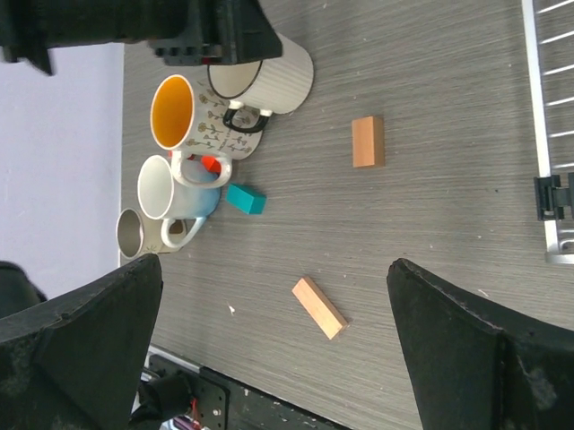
Which way would a fan aimed from the rectangular wooden block located at (316, 304) at the white mug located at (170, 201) push the air, left or right as seen by the camera?
Left.
Scanning the photo from right to left, which object comes up first: the white mug or the rectangular wooden block located at (316, 304)?
The rectangular wooden block.
